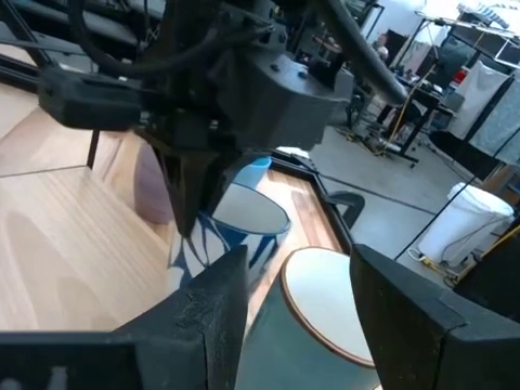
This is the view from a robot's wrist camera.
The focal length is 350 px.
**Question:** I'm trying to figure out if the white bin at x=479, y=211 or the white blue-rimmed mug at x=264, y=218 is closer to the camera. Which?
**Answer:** The white blue-rimmed mug is in front.

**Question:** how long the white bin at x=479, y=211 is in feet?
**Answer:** Somewhere around 2.2 ft.

